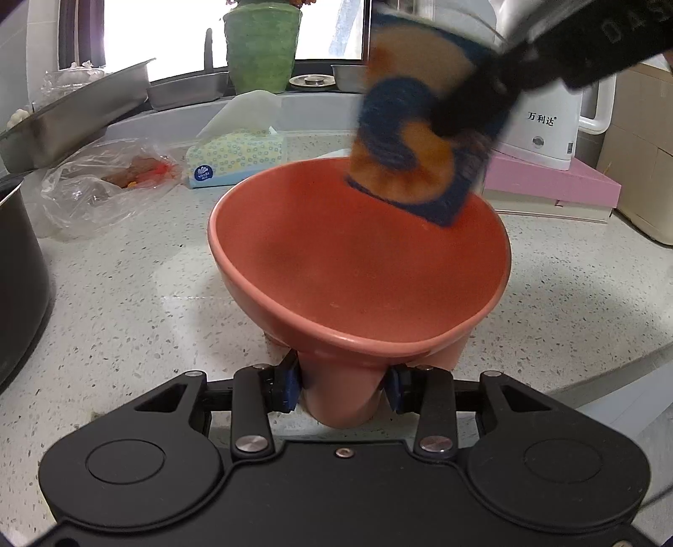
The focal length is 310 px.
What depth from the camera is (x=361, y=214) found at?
18.8cm

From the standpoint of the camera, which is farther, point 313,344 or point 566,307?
point 566,307

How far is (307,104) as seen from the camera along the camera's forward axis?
410mm

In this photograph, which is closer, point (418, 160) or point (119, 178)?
point (418, 160)

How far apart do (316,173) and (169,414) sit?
5.83 inches

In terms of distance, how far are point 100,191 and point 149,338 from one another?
0.270 m

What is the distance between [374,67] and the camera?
97mm

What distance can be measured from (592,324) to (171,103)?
0.598 meters

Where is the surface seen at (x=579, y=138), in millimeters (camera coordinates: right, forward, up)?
(474, 450, 277)

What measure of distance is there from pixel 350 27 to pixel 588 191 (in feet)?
1.778

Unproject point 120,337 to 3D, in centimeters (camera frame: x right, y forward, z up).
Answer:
(-15.1, 16.7, -4.1)

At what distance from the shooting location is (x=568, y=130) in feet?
0.922

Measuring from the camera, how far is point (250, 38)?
0.340 metres

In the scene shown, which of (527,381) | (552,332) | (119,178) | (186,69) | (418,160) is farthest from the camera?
(186,69)

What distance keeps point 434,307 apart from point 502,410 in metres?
0.091

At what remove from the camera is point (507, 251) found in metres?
0.123

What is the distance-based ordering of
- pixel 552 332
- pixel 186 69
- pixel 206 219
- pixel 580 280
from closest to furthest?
pixel 552 332 → pixel 580 280 → pixel 206 219 → pixel 186 69

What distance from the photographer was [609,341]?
0.175m

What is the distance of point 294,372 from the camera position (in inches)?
4.37

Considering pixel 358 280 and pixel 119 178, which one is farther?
pixel 119 178

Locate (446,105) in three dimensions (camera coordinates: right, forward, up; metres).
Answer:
(0.036, 0.095, 0.061)

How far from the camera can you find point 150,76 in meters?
0.488

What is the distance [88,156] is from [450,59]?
450 millimetres
